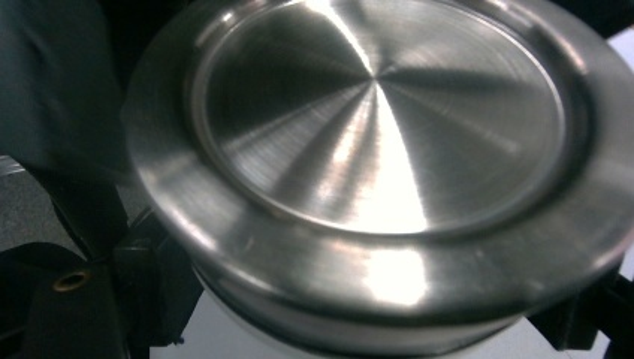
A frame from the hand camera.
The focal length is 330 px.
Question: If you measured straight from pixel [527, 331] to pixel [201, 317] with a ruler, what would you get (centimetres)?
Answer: 17.4

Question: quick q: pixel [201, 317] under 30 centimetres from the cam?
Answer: Yes

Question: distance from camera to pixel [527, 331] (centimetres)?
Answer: 16.9

